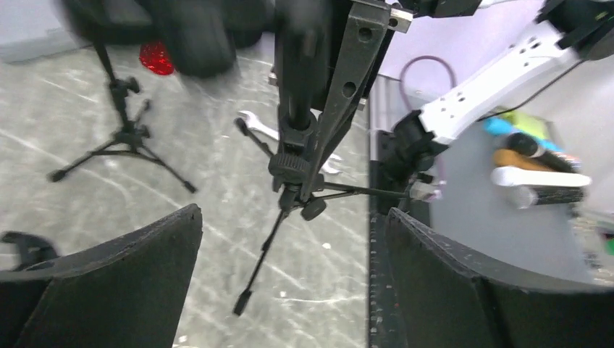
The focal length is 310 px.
Of the surface at 373,147 and the surface at 229,243, the more remote from the camera is the surface at 373,147.
The distance between the lens and the surface at 391,286 is 51.2 centimeters.
The 3D distance between the surface at 394,330 and the surface at 489,75 comes to 39.7 centimeters.
The distance from the surface at 373,147 to the surface at 205,122 is 33.9 centimeters.
The surface at 205,122 is more remote from the camera than the surface at 489,75 by 14.2 centimeters.
The camera's distance to the surface at 394,330 comes out to 47.6 centimeters.
The distance from the surface at 391,286 to the surface at 229,243 is 27.0 centimeters.
